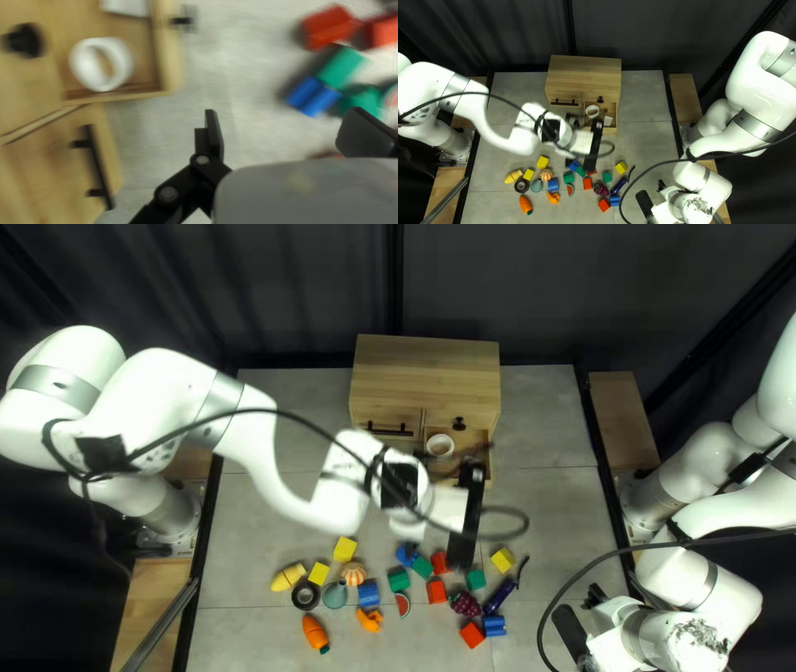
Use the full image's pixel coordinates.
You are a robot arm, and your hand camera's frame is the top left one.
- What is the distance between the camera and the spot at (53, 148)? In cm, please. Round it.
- about 24 centimetres
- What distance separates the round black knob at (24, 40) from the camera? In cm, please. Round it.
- about 19 centimetres
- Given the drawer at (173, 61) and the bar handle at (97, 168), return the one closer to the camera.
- the drawer
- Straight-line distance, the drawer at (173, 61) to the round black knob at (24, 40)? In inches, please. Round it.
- about 5 inches
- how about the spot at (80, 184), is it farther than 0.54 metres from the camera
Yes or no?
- no
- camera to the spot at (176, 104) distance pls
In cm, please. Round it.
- about 33 centimetres
